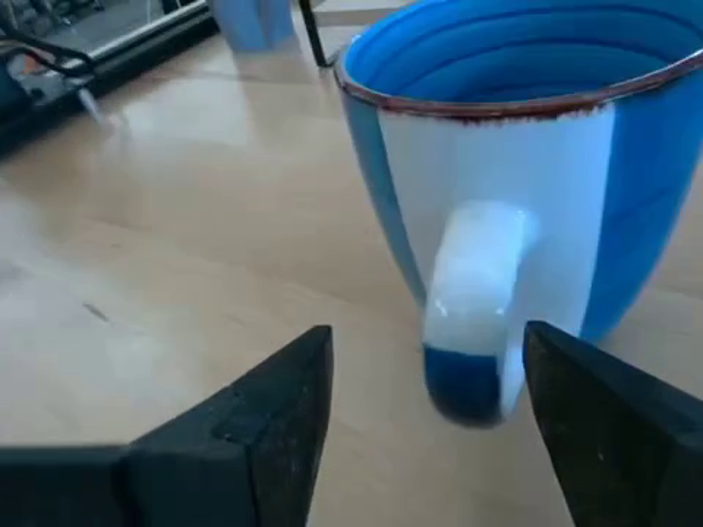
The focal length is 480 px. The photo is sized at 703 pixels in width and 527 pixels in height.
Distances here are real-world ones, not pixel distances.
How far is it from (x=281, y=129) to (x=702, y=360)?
0.286m

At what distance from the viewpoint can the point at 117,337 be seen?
0.226 metres

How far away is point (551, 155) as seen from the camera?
88 millimetres

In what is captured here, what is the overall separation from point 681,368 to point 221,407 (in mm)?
146

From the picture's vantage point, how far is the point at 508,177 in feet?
0.303

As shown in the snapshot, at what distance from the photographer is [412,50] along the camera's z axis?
0.146 metres

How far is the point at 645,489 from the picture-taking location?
0.065 m

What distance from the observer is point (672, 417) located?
6.1 cm

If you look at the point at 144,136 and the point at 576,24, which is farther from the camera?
the point at 144,136

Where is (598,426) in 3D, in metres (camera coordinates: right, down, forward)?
(0.041, 0.027, 0.076)

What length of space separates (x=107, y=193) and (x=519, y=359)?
1.036 feet

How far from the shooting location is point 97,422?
19.2cm

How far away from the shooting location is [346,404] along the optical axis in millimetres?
168

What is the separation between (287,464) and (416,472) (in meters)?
0.088

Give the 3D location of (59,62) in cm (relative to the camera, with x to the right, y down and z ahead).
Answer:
(-29.4, -20.3, 50.2)

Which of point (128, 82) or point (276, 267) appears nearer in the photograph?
point (276, 267)

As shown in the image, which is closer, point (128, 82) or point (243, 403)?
point (243, 403)

